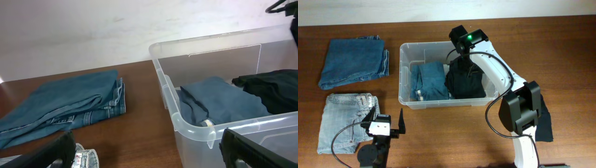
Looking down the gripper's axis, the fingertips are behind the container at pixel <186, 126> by 47 mm.
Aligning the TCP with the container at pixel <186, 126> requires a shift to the right.
